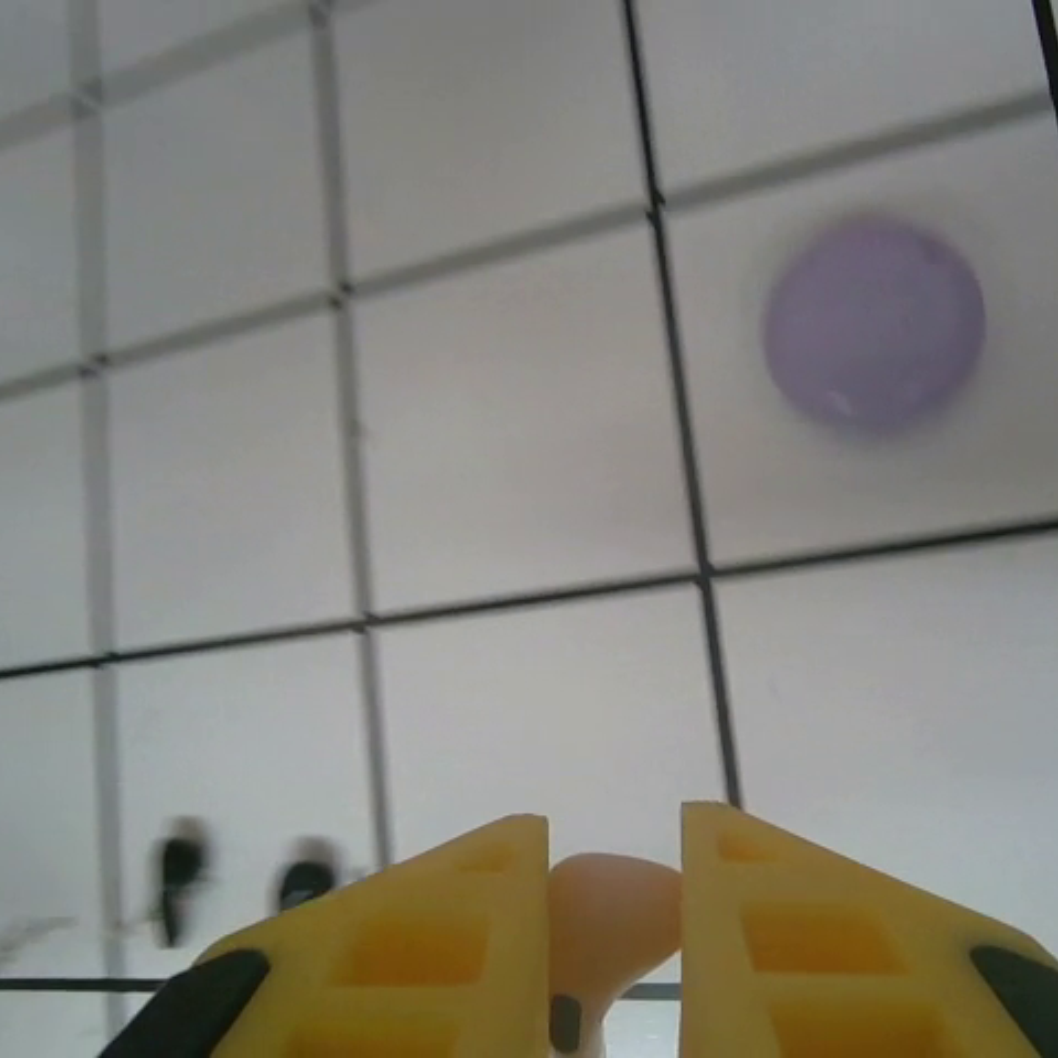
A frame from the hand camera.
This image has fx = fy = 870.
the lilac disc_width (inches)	1.9
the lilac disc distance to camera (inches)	7.6
